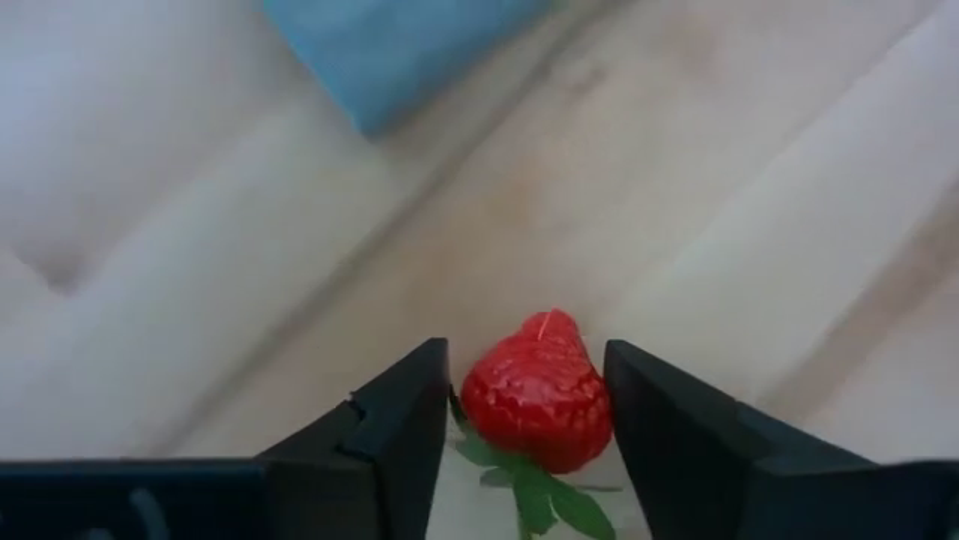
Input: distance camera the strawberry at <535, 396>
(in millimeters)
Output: approx. 93 mm
